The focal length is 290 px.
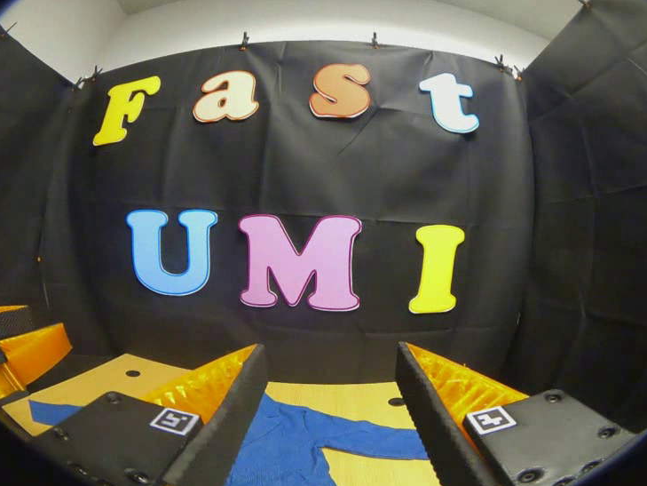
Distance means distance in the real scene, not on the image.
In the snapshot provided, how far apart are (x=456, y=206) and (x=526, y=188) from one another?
0.327 meters

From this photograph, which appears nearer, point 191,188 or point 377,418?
point 377,418

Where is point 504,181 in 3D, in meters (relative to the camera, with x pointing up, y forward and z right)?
(0.232, 0.831, 0.631)

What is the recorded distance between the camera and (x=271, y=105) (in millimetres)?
836

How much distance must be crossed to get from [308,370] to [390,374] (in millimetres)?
269

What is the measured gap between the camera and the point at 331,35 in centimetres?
87.4

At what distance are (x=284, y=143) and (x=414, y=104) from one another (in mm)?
474

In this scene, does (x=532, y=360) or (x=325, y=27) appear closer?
(x=532, y=360)

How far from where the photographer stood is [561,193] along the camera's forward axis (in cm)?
69.2

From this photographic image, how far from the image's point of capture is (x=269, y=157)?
2.729 feet

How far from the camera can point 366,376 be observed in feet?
2.778

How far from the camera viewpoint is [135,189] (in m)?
0.812

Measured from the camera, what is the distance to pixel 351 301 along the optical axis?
0.819 meters

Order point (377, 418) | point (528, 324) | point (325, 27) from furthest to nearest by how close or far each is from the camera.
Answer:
point (325, 27), point (528, 324), point (377, 418)

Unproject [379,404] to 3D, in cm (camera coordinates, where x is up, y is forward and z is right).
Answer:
(-54.8, 71.6, 16.3)

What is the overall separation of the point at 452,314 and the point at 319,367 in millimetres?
462

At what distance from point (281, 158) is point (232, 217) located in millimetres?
251

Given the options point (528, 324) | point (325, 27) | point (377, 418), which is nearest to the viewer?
point (377, 418)

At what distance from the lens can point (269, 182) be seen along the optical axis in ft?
2.726

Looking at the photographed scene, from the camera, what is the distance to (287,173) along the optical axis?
0.829 m

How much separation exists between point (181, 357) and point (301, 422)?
0.503m

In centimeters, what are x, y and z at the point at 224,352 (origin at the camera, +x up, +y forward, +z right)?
(-41.2, 84.4, -32.6)

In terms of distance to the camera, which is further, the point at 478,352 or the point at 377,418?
the point at 478,352
